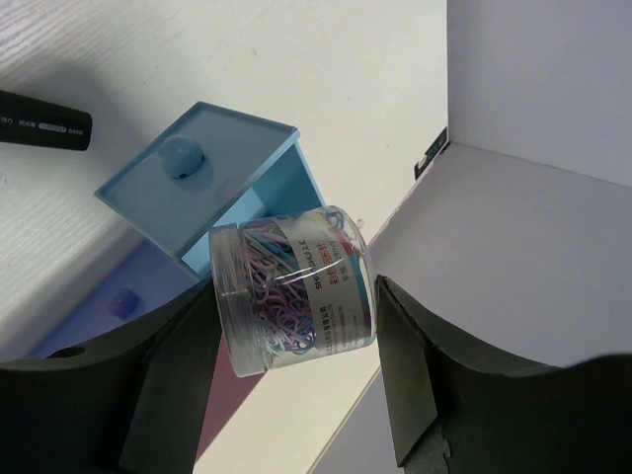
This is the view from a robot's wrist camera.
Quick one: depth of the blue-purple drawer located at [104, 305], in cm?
27.9 centimetres
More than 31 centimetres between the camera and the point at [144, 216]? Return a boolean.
false
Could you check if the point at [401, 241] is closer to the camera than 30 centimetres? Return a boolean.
false
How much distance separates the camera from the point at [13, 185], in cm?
22.5 centimetres
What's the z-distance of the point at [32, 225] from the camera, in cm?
24.1 centimetres
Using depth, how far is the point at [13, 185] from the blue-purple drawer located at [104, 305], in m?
0.099 metres
